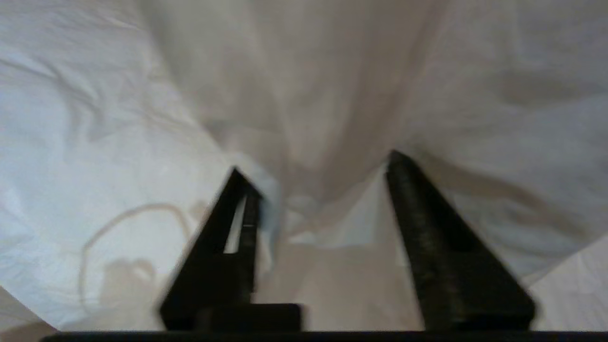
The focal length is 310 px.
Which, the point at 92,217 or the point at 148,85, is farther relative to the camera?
the point at 148,85

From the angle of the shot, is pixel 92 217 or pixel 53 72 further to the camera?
pixel 53 72

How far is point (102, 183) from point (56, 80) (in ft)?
0.553

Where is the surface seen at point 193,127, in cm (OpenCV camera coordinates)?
(-14.4, -6.0, 39.8)

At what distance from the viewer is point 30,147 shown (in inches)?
13.85

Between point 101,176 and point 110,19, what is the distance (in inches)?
12.73

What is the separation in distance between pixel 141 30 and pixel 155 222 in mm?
362

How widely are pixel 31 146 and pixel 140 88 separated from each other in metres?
0.145

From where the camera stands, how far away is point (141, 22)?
21.08 inches

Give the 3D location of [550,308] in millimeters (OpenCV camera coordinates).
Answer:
(326, 178, 399)

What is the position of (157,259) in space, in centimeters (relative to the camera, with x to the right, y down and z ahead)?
(-16.4, 9.6, 34.3)

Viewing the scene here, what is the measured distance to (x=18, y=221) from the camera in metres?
0.349

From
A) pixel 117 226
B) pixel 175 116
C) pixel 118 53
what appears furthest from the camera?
pixel 118 53

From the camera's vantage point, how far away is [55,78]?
399mm

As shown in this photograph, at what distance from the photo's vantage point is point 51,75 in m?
0.401

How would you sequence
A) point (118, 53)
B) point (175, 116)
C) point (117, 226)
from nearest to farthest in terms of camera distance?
1. point (117, 226)
2. point (175, 116)
3. point (118, 53)

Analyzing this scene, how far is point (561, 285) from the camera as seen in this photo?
1.353 feet

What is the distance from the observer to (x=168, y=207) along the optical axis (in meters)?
0.348

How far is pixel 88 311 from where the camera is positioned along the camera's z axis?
1.284ft

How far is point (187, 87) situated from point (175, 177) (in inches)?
6.22

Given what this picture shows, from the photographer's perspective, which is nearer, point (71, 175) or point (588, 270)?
point (71, 175)

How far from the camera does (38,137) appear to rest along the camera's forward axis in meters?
0.356

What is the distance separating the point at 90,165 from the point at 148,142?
6.8cm
